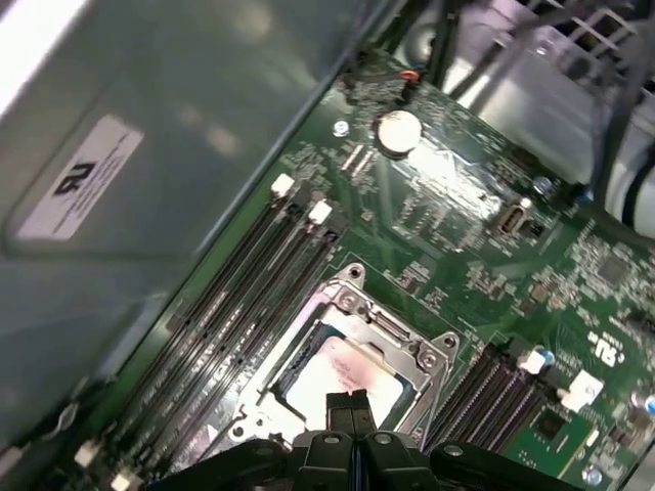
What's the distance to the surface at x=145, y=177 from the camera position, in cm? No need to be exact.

11 cm.

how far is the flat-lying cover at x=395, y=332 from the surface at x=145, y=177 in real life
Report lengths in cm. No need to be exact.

13 cm.

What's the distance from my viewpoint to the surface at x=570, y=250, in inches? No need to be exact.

8 in.

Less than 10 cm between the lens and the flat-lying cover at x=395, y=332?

No.

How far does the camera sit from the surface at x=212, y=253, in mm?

195 mm.

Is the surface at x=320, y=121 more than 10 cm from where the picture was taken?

Yes.

